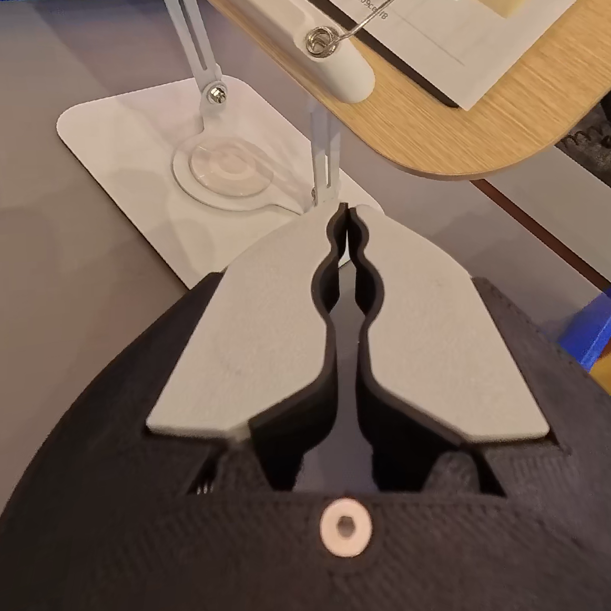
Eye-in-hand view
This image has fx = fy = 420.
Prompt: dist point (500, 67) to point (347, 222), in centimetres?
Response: My estimate is 7.9 centimetres.

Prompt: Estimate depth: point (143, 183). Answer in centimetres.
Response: 30.1 centimetres from the camera.

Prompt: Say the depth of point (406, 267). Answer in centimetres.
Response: 9.7 centimetres, roughly.

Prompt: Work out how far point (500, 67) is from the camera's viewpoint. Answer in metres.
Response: I'd say 0.126 metres.

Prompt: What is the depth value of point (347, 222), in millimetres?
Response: It's 119 millimetres away.

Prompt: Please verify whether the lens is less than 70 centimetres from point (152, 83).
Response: Yes

